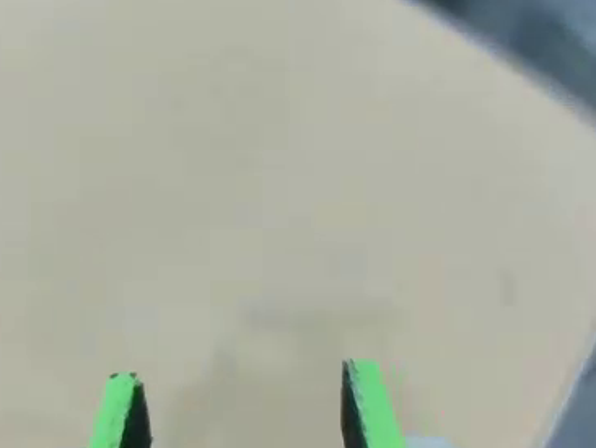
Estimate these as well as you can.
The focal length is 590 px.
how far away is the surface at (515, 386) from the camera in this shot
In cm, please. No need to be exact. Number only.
34
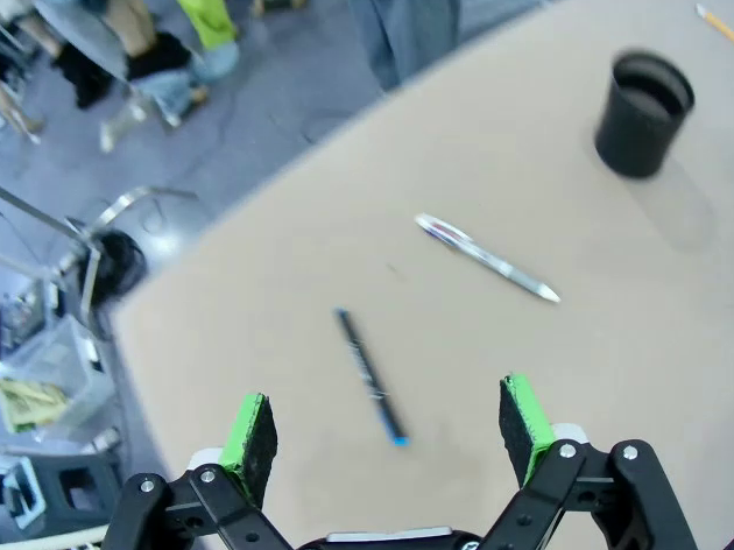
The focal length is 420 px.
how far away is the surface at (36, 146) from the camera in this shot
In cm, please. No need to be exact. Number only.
237
